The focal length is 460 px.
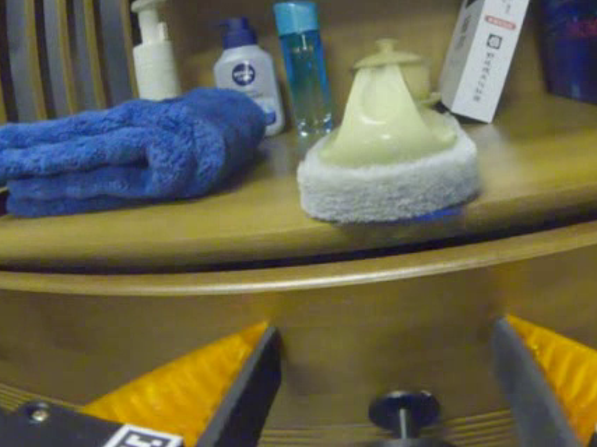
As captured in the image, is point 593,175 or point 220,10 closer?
point 593,175

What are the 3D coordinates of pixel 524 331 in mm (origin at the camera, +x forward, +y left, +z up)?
(128, -68, -42)

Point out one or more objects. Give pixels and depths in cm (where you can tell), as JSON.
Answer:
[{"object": "pump bottle", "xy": [154, 49], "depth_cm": 42.1}, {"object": "folded blue towel", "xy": [116, 150], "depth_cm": 22.9}, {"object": "white bottle", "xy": [248, 73], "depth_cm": 42.7}, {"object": "slim blue bottle", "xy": [302, 63], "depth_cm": 40.4}, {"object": "drawer knob", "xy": [404, 443]}]

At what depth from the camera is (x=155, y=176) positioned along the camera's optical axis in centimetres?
23.3

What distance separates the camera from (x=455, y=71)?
1.116ft

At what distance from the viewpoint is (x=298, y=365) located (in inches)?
6.16

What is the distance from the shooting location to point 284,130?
18.25 inches

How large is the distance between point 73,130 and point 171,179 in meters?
0.075

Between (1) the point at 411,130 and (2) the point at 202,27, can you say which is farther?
(2) the point at 202,27

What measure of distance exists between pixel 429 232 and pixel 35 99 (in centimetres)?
33.4

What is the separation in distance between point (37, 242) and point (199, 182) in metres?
0.098

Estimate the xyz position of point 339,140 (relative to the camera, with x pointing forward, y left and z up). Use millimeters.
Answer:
(166, -15, 35)

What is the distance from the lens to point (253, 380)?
0.122 m

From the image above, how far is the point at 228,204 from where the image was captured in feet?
0.733

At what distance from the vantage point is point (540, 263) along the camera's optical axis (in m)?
0.130

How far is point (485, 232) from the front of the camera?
15.8cm

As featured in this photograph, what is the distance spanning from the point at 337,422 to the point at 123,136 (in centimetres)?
18.6

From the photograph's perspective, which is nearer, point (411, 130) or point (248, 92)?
point (411, 130)
